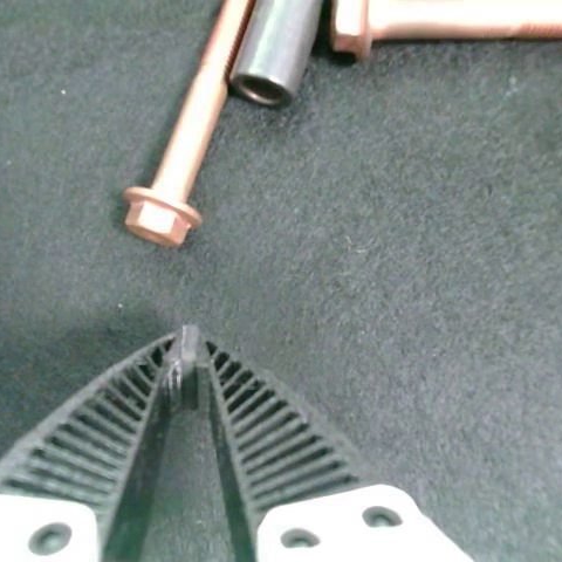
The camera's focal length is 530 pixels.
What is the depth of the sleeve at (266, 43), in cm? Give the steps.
Actual span ~ 1.8 cm
Edges: (243, 35), (308, 58)
Span in pixels = sqrt((308 - 243)**2 + (58 - 35)**2) = 69 px
Depth = focal length * actual span / span in pixels = 530 * 1.8 / 69 = 13.8 cm
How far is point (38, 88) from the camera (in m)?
0.154
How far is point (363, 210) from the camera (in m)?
0.138
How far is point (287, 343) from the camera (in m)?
0.136
